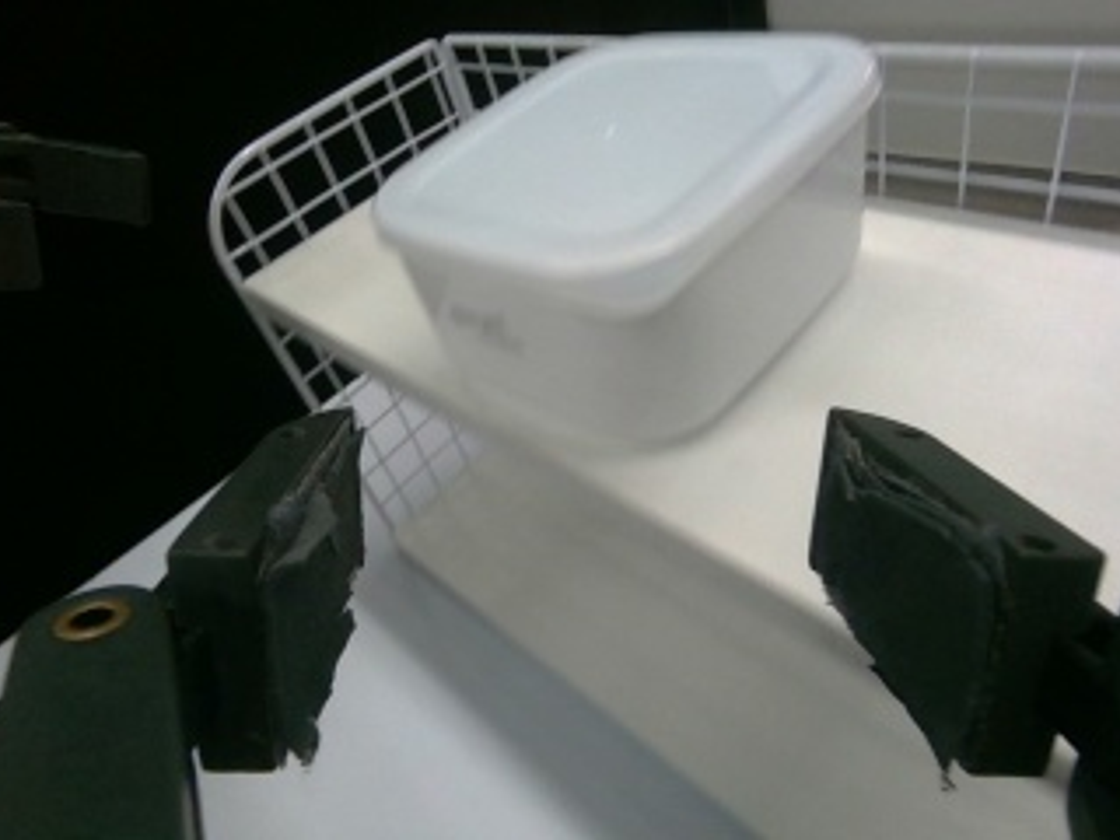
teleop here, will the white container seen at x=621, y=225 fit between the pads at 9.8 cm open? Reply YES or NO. NO.
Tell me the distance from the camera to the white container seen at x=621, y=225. 18.2 cm.
